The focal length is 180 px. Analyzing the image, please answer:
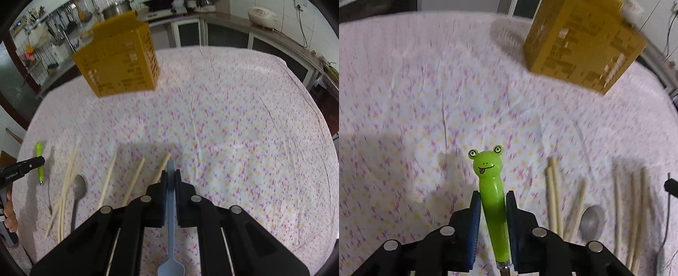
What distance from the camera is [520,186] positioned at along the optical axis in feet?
0.570

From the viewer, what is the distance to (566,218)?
0.172 m

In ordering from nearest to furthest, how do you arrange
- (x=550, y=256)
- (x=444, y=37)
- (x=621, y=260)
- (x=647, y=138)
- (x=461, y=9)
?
(x=550, y=256)
(x=621, y=260)
(x=444, y=37)
(x=647, y=138)
(x=461, y=9)

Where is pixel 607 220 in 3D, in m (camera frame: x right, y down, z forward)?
(0.121, 0.096, 0.183)

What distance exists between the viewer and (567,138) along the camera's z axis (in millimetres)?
218

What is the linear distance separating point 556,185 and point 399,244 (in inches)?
6.21

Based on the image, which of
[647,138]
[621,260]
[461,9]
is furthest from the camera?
[461,9]

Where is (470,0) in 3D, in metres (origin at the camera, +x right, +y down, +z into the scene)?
(-0.190, -0.778, 0.804)

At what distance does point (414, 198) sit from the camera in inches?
5.41

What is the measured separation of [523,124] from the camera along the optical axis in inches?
8.16

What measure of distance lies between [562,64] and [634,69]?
1.175ft

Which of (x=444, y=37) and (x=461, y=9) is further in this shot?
(x=461, y=9)

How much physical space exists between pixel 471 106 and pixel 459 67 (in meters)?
0.065

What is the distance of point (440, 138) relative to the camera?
172 mm

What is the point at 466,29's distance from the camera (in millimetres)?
271

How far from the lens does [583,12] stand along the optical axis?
0.549 feet

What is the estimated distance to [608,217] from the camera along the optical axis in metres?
0.185

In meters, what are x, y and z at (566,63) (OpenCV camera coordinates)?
(0.084, -0.107, 0.242)

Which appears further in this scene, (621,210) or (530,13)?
(530,13)

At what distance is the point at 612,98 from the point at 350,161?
1.302 feet

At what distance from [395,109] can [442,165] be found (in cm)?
8.4

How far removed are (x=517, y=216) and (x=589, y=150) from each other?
0.167 meters

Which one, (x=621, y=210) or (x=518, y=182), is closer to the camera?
(x=518, y=182)
